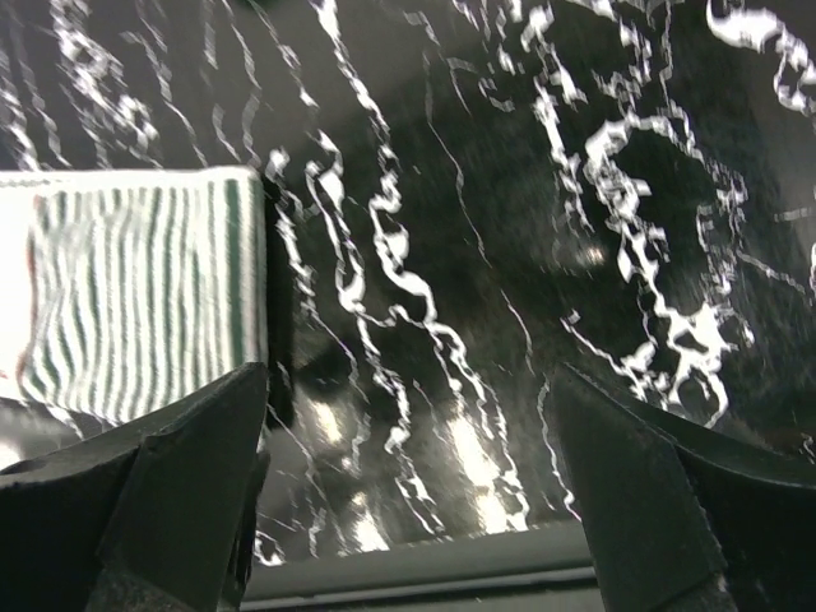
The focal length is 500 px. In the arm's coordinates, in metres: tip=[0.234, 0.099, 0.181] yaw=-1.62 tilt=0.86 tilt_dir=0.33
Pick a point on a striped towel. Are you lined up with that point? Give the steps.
Striped towel: at (148, 260)
Where the gripper would land if lowered vertically: (520, 319)
Offset right in the image ≈ -0.297 m
Offset up in the image ≈ 0.038 m
Image right, in the arm's axes = (cos(yaw), sin(yaw)) = (cos(-1.62), sin(-1.62)) = (-0.049, -0.999)
Image up, in the arm's axes = (-sin(yaw), cos(yaw)) = (0.999, -0.049)
Move = offset right × image right + offset up × image up = -0.297 × (-0.049, -0.999) + 0.038 × (0.999, -0.049) = (0.053, 0.295) m
New position = tip + move = (0.234, 0.099) + (0.053, 0.295) = (0.287, 0.394) m
Length of the move = √(0.053² + 0.295²) = 0.300 m
Lined up (within 0.02 m)? 0.300 ≥ 0.02, so no
